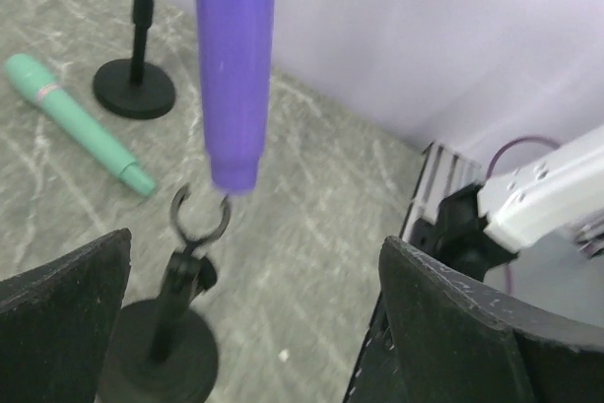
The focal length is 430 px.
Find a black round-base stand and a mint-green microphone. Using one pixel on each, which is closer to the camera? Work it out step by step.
Black round-base stand: pixel (141, 100), depth ≈ 56.0 cm
Mint-green microphone: pixel (31, 76), depth ≈ 49.4 cm
Depths: 49.4 < 56.0
Closer: mint-green microphone
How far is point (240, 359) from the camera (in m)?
0.418
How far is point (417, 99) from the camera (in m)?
0.698
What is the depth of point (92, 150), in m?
0.484
